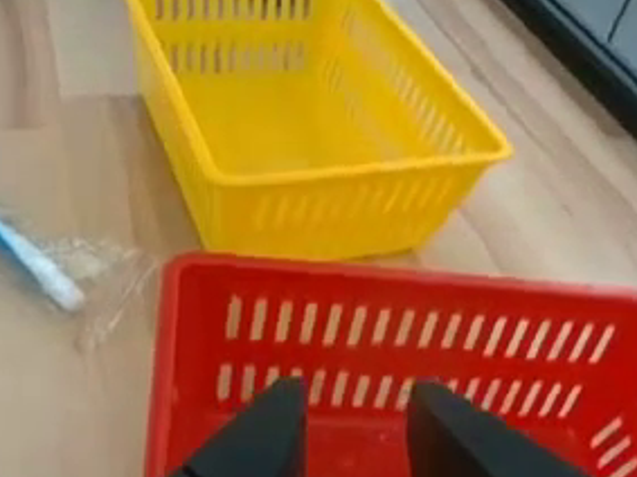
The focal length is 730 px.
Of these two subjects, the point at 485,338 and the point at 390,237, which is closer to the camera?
the point at 485,338

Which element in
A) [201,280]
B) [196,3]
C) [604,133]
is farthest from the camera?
[604,133]

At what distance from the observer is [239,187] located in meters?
0.23

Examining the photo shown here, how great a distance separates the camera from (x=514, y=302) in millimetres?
205

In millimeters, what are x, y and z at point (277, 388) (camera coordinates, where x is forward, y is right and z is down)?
(101, -6, 21)

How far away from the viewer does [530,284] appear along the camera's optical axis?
204mm

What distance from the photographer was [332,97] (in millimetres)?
360

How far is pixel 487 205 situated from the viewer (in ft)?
1.09

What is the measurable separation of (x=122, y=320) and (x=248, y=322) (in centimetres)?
6.1

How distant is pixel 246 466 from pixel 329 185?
177 mm

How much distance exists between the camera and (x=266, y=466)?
7.4cm

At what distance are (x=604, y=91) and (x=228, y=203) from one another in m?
0.28

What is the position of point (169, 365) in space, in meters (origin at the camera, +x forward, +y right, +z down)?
(0.164, -0.034, 0.029)

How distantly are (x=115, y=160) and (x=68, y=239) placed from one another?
5.1 centimetres

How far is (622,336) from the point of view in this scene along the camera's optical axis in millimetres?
214

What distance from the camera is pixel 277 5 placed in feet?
1.18

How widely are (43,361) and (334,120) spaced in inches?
7.25

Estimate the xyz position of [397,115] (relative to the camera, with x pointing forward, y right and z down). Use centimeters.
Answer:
(31.6, 3.3, -5.2)

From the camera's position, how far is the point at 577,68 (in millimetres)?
447

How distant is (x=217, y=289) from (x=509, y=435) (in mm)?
122

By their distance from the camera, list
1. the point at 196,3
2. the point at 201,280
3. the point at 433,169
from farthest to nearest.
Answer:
the point at 196,3, the point at 433,169, the point at 201,280

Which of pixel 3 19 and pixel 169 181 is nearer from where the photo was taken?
pixel 169 181

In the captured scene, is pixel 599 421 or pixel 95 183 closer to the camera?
pixel 599 421
